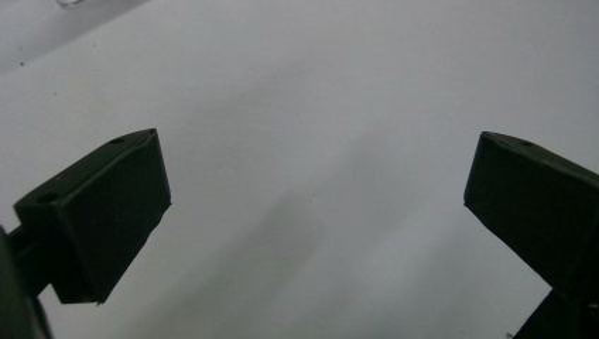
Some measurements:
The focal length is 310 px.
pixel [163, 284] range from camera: 13.4 centimeters.
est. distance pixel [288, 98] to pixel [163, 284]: 11.3 centimeters.
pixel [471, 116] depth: 17.3 centimeters.
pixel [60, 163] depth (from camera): 15.5 centimeters.
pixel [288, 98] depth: 17.5 centimeters.
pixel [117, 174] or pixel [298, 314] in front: Pixel [117, 174].
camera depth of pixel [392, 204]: 15.2 centimeters.
